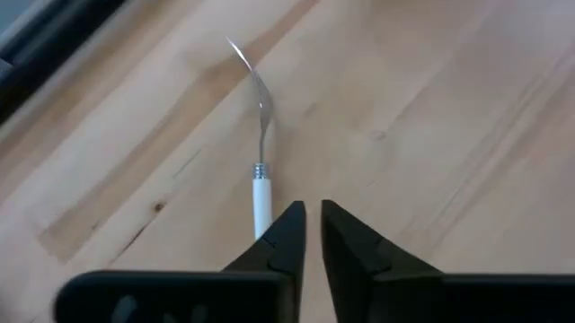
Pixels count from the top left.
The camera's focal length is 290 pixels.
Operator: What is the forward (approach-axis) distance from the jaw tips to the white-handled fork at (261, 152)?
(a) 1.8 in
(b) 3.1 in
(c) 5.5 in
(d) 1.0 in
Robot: b
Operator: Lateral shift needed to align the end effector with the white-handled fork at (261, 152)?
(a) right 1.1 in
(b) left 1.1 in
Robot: b
